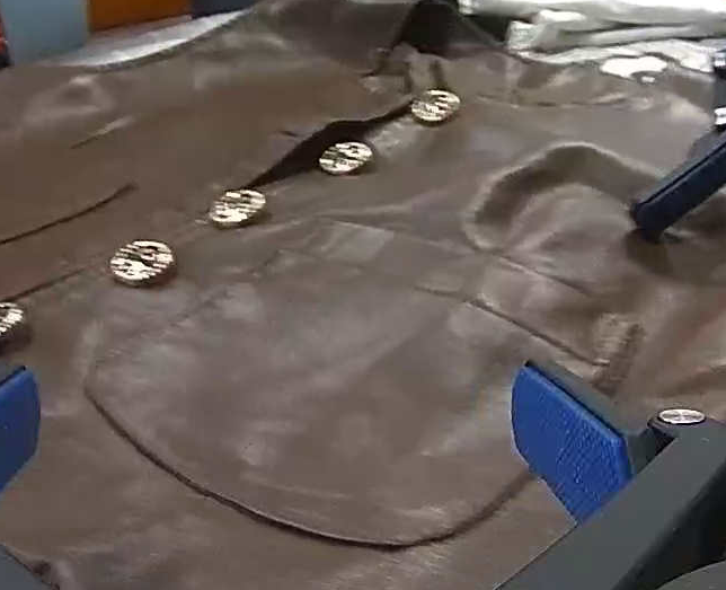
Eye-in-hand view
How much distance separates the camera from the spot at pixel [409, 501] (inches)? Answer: Roughly 7.4 inches.
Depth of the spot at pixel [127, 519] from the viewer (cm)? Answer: Looks like 18.3 centimeters.
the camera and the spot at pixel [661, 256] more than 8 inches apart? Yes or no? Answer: Yes.
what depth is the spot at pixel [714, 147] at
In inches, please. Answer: Roughly 10.1 inches.
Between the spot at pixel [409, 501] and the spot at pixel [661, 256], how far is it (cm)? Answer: 12.8 centimeters or so.
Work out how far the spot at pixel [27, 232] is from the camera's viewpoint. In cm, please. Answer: The depth is 30.9 centimeters.
